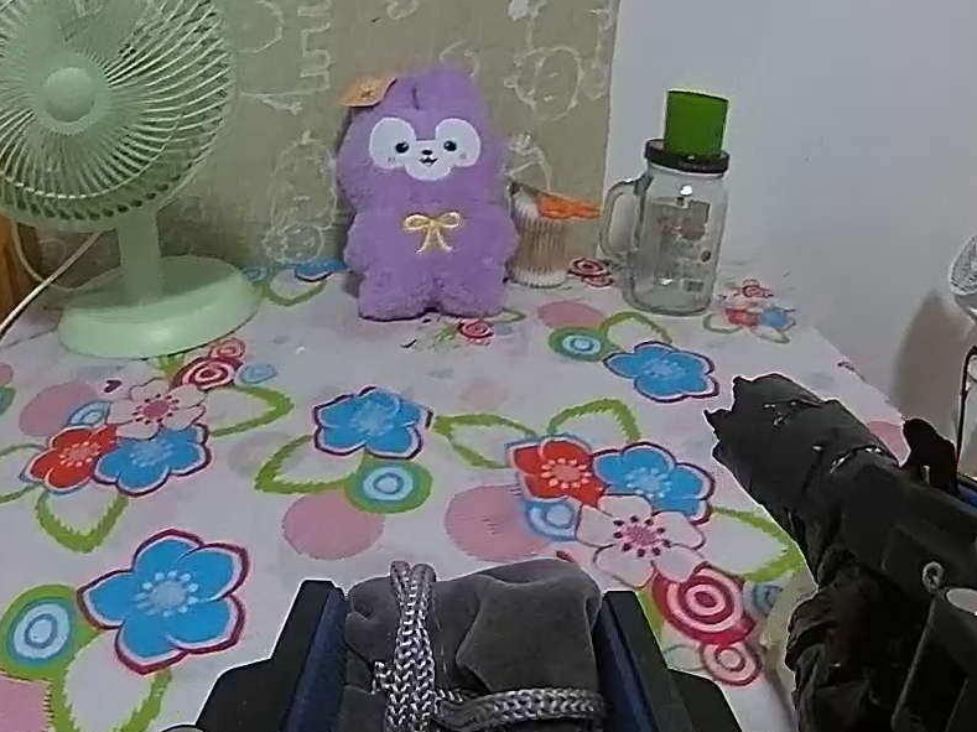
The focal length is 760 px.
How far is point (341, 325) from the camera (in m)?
0.60
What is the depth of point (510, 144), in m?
0.69
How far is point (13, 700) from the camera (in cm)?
27.6
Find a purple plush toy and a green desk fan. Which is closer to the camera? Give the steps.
Purple plush toy: pixel (430, 237), depth ≈ 58.2 cm
Green desk fan: pixel (79, 87), depth ≈ 39.3 cm
Compare the depths: 39.3 < 58.2
Answer: green desk fan
